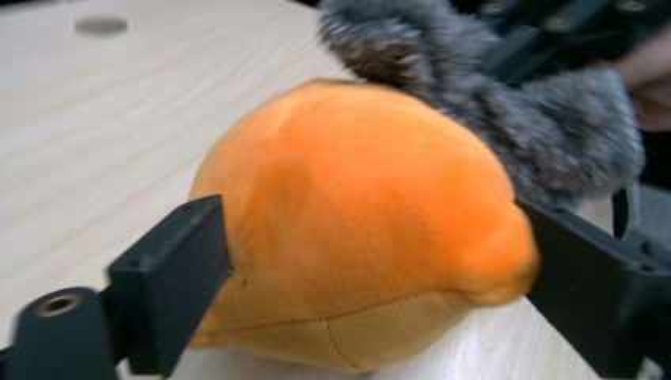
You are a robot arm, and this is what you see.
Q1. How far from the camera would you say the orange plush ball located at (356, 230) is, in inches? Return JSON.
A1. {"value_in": 3.0}

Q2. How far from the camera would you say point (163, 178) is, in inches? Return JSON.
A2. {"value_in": 8.9}

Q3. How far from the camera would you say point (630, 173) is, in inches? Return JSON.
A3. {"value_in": 4.6}

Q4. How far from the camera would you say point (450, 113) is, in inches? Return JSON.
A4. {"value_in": 4.8}

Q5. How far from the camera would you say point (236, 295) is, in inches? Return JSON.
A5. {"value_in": 3.6}

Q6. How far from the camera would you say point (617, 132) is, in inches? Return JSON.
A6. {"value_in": 4.5}

